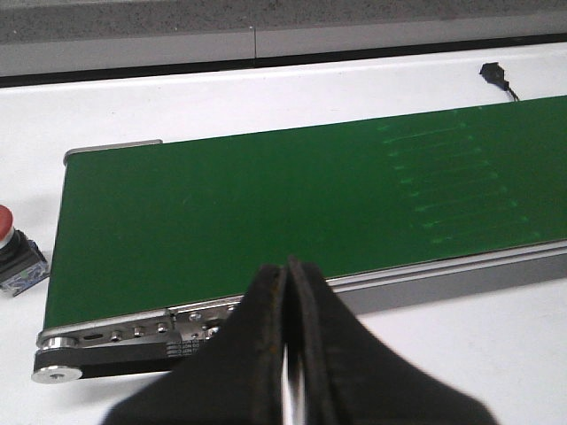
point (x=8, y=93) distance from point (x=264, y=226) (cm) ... 38
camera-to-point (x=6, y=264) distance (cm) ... 33
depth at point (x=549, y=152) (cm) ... 37
